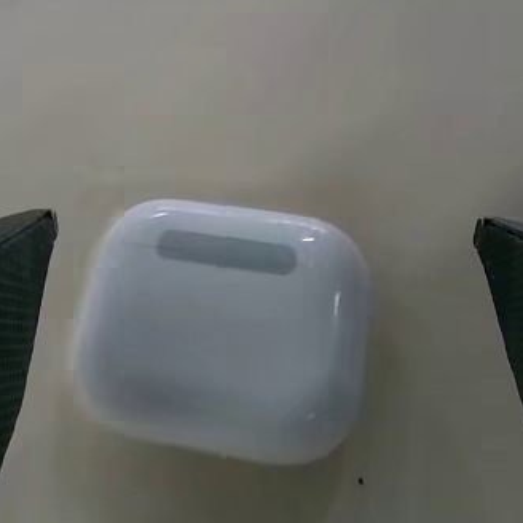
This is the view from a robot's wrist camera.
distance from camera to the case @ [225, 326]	0.116 metres
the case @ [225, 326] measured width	0.057 metres
